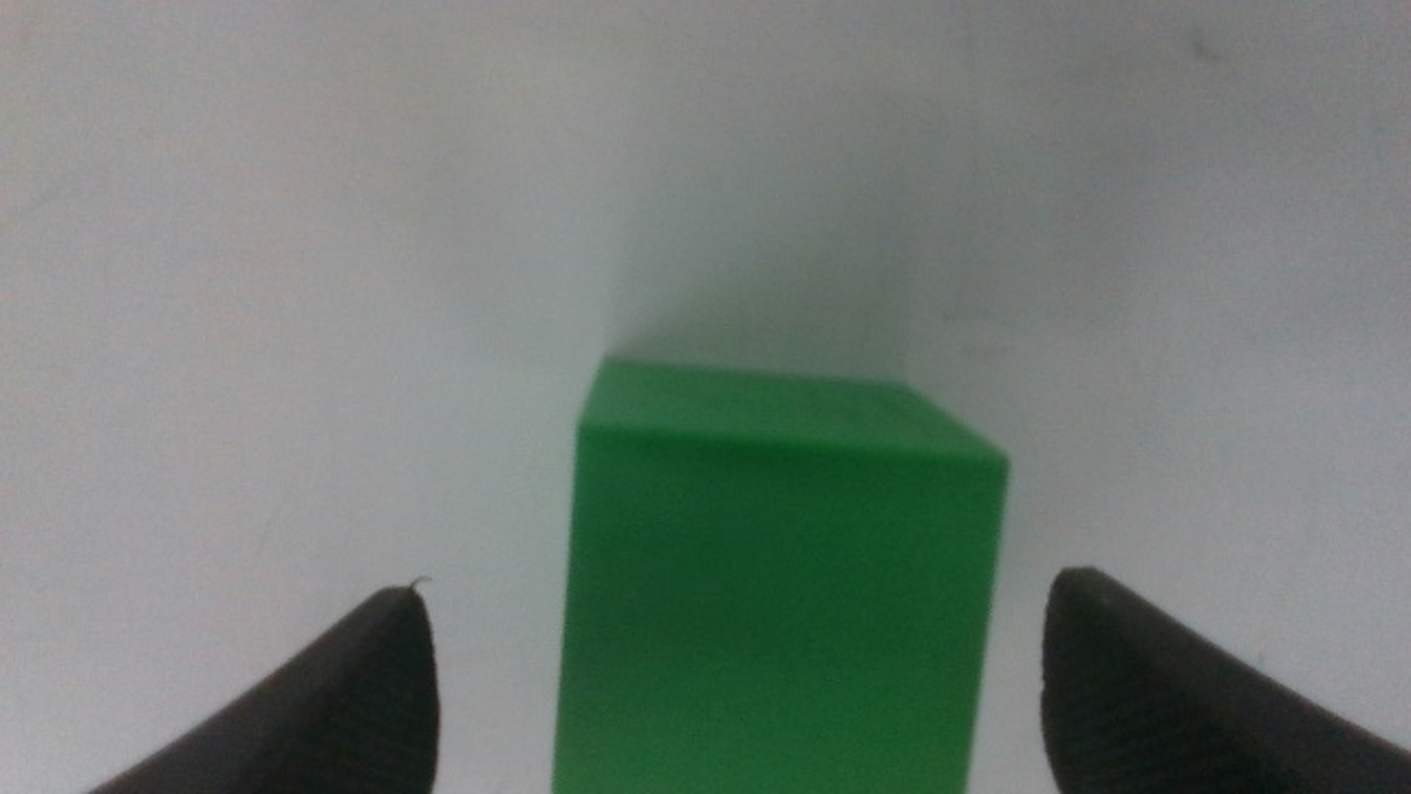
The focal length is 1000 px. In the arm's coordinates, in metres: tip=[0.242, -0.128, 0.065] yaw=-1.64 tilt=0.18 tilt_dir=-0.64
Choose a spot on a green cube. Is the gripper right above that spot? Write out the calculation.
Green cube: pixel (790, 497)
Going straight down, the gripper lands at: (738, 657)
Error right in the picture ~ 0.007 m
Error up in the picture ~ 0.020 m
Picture right, in the arm's axes = (cos(yaw), sin(yaw)) = (cos(-1.64), sin(-1.64)) = (-0.069, -0.998)
Picture up, in the arm's axes = (-sin(yaw), cos(yaw)) = (0.998, -0.069)
Move = error right * picture right + error up * picture up = 0.007 * (-0.069, -0.998) + 0.020 * (0.998, -0.069) = (0.019, -0.008) m
New position = tip + move = (0.242, -0.128) + (0.019, -0.008) = (0.261, -0.136) m
Distance to move = sqrt(0.019**2 + (-0.008)**2) = 0.021 m
Lined up (within 0.02 m)? 0.021 >= 0.02, so no
